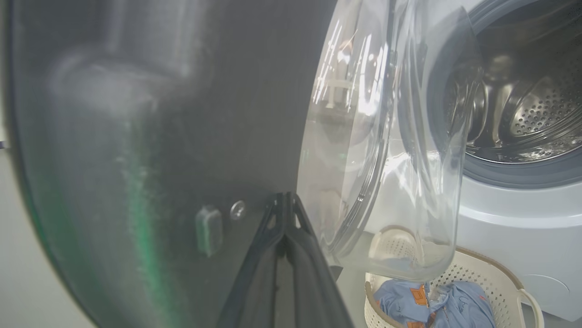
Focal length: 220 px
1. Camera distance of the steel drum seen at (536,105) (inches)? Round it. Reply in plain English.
It's roughly 14 inches from the lens.
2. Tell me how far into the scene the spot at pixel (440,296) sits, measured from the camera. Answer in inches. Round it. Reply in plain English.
I'd estimate 18 inches.
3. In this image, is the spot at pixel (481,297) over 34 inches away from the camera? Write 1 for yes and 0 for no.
0
